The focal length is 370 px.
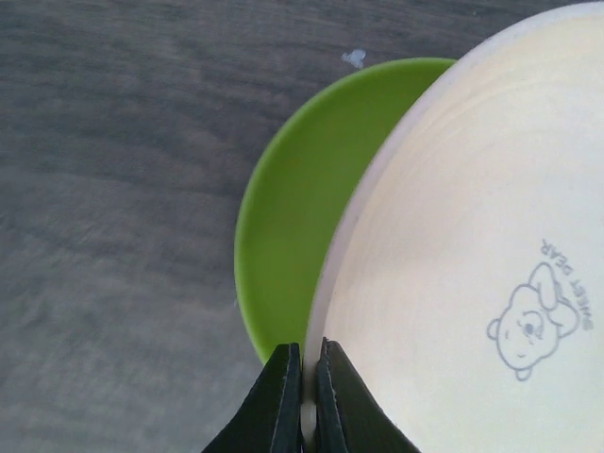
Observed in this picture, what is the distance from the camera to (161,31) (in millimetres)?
156

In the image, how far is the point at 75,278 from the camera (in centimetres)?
15.8

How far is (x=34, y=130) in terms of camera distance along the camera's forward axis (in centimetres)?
15.6

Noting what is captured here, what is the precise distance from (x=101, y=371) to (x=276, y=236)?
0.097 meters

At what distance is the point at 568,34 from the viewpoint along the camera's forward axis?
0.358 feet

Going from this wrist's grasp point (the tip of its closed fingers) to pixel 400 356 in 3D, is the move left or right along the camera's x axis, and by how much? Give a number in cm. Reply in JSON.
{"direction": "right", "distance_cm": 3.0}

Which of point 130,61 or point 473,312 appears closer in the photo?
point 473,312

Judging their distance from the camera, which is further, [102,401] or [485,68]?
[102,401]

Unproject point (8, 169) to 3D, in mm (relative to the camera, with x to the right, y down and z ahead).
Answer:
(-127, -26, 156)

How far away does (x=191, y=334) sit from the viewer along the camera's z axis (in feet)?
0.524

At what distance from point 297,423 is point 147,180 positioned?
131 millimetres

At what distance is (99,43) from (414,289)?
0.531 ft

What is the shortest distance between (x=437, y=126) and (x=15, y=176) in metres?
0.169

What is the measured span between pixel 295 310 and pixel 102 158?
0.105 meters

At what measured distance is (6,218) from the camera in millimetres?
156

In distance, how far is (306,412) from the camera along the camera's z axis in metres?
0.073

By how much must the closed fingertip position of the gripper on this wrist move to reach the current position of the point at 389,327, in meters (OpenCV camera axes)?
(0.026, -0.004, 0.021)

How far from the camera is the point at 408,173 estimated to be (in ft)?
0.359

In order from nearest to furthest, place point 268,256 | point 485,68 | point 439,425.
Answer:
1. point 485,68
2. point 439,425
3. point 268,256

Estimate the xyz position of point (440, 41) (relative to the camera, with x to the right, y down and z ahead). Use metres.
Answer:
(0.059, -0.082, 0.160)

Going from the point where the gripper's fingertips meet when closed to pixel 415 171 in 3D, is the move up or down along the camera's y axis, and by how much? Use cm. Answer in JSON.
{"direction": "up", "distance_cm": 5.2}

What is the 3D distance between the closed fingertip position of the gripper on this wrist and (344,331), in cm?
1.7

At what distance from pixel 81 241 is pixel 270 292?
84mm

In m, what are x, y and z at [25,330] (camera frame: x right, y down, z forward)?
(-0.121, 0.043, 0.157)

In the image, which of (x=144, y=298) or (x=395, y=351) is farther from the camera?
(x=144, y=298)

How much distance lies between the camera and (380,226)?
0.361ft

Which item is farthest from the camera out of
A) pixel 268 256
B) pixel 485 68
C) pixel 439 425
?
pixel 268 256
